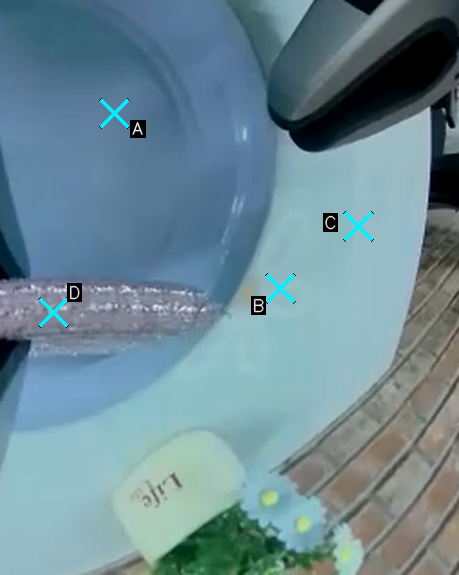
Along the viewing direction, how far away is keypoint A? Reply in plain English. The distance from the camera to keypoint A is 11.7 cm.
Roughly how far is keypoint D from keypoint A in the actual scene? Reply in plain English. Going straight from keypoint D to keypoint A covers 10.4 cm.
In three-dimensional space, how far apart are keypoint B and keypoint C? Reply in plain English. The Euclidean distance from keypoint B to keypoint C measures 12.2 cm.
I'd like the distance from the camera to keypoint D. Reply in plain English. Keypoint D is at a depth of 7.8 cm.
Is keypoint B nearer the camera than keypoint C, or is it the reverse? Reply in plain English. In this photo, of keypoint B and keypoint C, the one closer to the camera is keypoint B.
